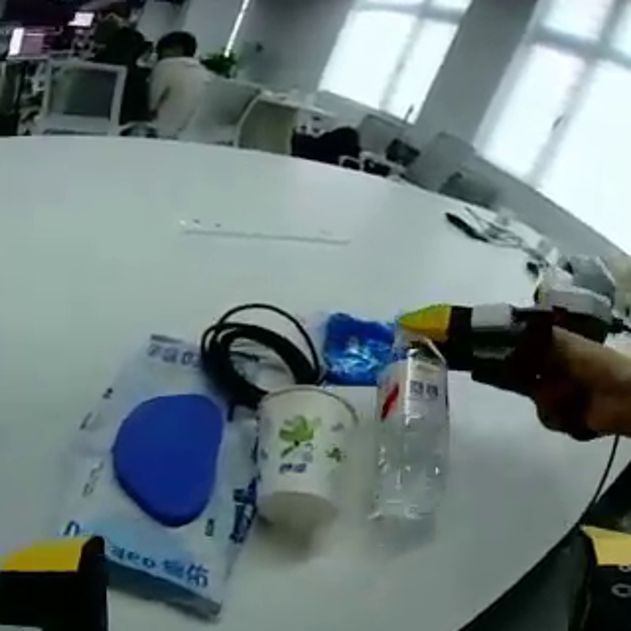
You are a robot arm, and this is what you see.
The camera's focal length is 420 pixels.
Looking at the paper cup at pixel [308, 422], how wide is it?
0.056 meters
